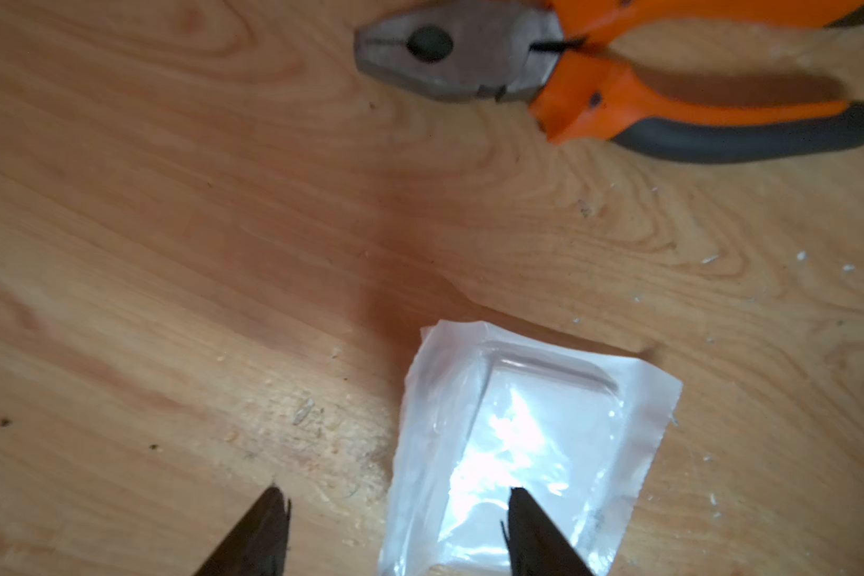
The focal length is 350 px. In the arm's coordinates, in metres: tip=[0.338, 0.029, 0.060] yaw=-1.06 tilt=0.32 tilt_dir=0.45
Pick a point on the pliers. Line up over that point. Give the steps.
Pliers: pixel (457, 49)
Where the gripper would land: (396, 431)
Error right in the picture ≈ 0.018 m
Error up in the picture ≈ 0.116 m
Picture right, in the arm's axes = (cos(yaw), sin(yaw)) = (cos(-1.06), sin(-1.06)) = (0.489, -0.872)
Picture up, in the arm's axes = (-sin(yaw), cos(yaw)) = (0.872, 0.489)
Move = error right × picture right + error up × picture up = 0.018 × (0.489, -0.872) + 0.116 × (0.872, 0.489) = (0.110, 0.041) m
Target = tip + move = (0.338, 0.029) + (0.110, 0.041) = (0.448, 0.070) m
Distance to move = √(0.110² + 0.041²) = 0.117 m
Lined up already (within 0.02 m)? 0.117 ≥ 0.02, so no
